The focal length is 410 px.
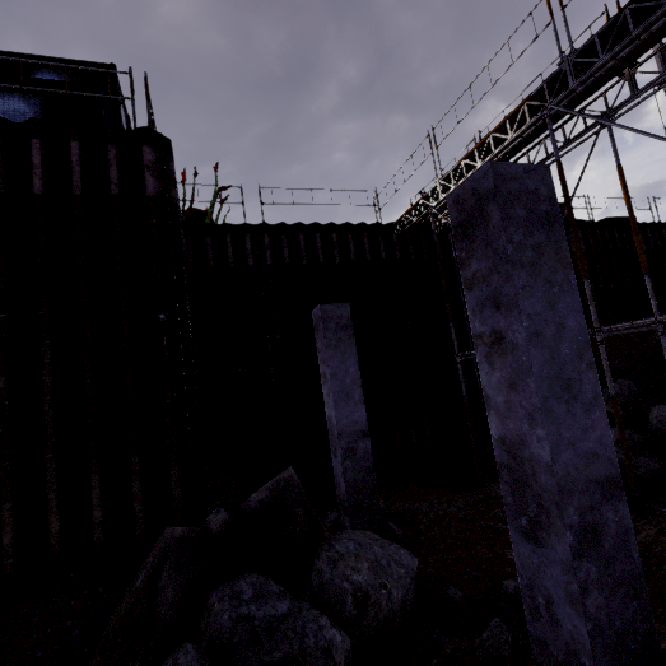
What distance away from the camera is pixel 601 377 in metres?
11.9

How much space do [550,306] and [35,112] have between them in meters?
10.8

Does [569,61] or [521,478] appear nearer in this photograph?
[521,478]

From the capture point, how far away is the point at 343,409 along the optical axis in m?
7.52

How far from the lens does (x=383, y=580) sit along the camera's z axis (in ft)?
15.4

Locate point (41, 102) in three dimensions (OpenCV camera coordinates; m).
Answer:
(-6.12, -4.88, 8.92)

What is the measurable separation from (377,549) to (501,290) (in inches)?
151

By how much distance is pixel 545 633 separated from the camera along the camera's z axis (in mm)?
2947

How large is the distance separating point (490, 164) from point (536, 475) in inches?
90.9

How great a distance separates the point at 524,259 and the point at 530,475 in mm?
1590

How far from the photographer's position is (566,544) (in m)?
2.67

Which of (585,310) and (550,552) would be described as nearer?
(550,552)

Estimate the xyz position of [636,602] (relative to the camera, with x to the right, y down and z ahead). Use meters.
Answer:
(2.10, 1.86, 2.73)

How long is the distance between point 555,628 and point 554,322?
7.11ft

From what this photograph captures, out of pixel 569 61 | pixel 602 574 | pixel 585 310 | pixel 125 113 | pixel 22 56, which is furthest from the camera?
pixel 585 310

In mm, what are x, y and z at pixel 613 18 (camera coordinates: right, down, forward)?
(4096, -4589, 5530)

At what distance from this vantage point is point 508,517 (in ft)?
10.5

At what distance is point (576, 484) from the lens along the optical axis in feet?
8.98

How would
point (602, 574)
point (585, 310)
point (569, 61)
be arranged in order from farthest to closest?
point (585, 310) > point (569, 61) > point (602, 574)

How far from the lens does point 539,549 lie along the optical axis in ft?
9.56

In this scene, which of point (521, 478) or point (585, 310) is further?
point (585, 310)

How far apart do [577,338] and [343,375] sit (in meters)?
5.01

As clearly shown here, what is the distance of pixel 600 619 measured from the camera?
2.63m
